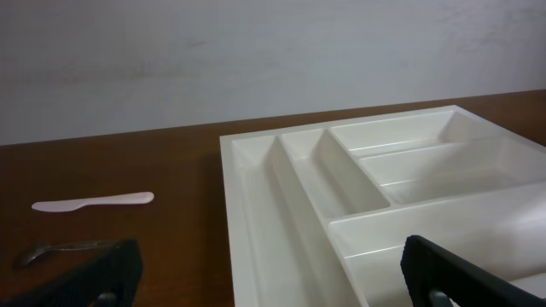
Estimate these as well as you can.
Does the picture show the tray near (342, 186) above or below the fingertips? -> Above
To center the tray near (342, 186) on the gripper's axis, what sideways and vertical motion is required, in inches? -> Right 3.7in, then down 5.3in
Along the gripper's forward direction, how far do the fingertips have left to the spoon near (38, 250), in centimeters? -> ~16.4cm
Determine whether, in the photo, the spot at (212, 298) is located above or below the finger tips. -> Below
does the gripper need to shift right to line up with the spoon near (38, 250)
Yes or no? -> No
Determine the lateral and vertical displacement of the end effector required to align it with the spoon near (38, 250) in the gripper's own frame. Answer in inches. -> Left 10.7in, then down 6.6in
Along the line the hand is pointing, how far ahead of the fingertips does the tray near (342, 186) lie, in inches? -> ~10.0in
